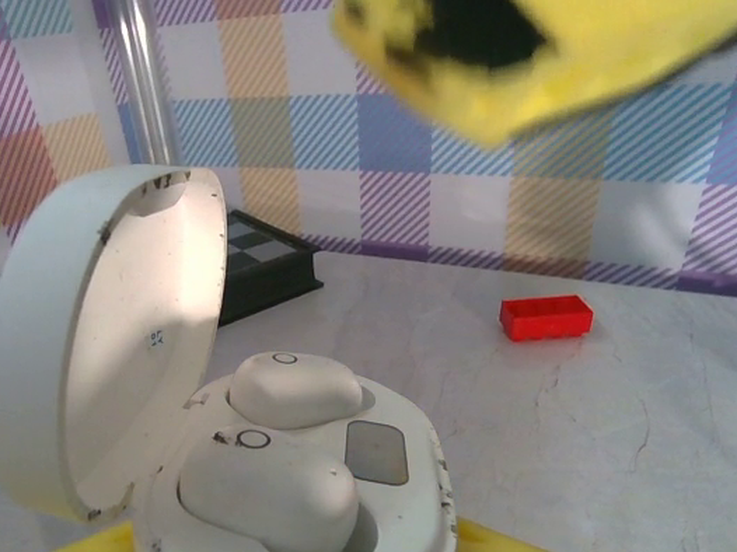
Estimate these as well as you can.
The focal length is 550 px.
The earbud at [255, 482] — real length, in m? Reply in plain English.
The estimate for the length of the earbud at [255, 482] is 0.021 m.
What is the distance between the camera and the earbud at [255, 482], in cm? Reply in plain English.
In this image, the depth of the earbud at [255, 482] is roughly 6.2 cm.
